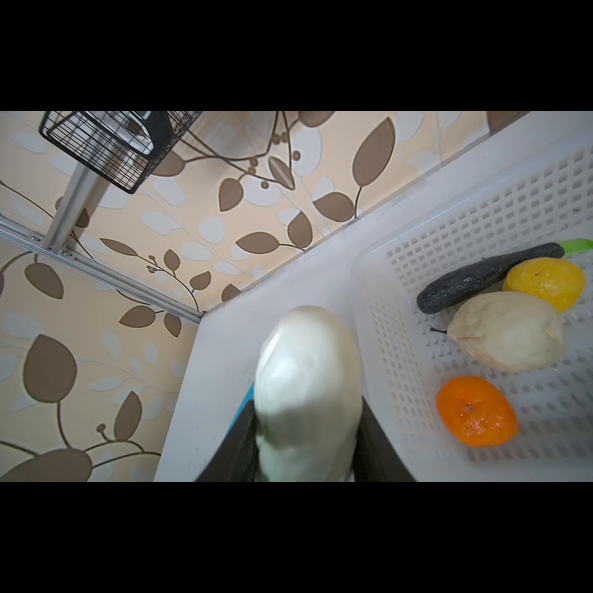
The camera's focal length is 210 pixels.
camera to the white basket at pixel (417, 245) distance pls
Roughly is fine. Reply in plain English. The white basket at pixel (417, 245) lies at roughly 264 mm from the camera.
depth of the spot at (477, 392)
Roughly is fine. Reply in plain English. The z-distance from the camera to the spot at (477, 392) is 191 mm.
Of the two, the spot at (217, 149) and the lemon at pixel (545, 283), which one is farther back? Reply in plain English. Ranking the spot at (217, 149) and the lemon at pixel (545, 283) by depth, the farther comes out as the spot at (217, 149).
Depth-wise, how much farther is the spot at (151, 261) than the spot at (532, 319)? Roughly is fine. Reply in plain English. From the viewpoint, the spot at (151, 261) is farther than the spot at (532, 319) by approximately 438 mm.
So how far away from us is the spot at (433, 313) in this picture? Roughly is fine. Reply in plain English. The spot at (433, 313) is at a depth of 287 mm.
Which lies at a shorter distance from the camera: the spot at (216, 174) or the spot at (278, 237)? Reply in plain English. Of the spot at (216, 174) and the spot at (278, 237), the camera is closer to the spot at (216, 174).
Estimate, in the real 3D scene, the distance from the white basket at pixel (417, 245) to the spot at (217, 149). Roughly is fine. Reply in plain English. The white basket at pixel (417, 245) and the spot at (217, 149) sit about 397 mm from each other.
